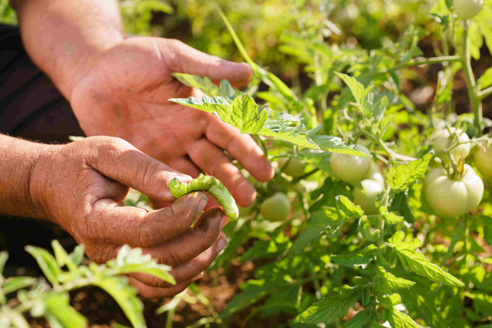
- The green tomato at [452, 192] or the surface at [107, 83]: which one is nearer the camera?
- The green tomato at [452, 192]
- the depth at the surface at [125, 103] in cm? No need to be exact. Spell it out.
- Sixty-seven centimetres
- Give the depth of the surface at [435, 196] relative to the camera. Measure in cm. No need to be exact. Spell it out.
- Fifty-five centimetres
